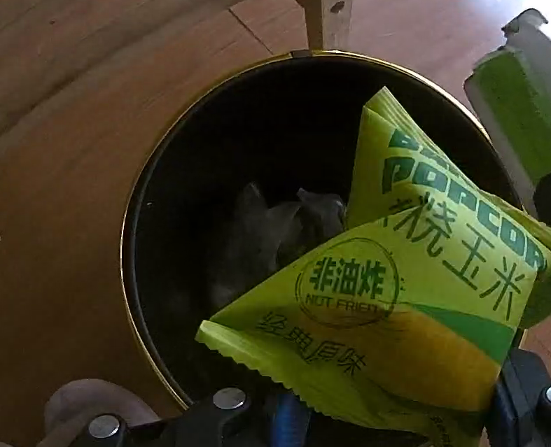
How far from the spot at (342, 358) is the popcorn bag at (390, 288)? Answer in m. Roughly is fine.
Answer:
Approx. 0.02 metres.
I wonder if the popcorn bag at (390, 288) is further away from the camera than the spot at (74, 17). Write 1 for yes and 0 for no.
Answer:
0
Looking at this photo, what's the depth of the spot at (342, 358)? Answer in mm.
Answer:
Approx. 86 millimetres.
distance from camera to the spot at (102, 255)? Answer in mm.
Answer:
Approx. 472 millimetres.
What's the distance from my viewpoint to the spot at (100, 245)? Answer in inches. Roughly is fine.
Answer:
Approx. 19 inches.
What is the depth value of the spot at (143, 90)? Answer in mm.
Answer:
Approx. 516 millimetres.
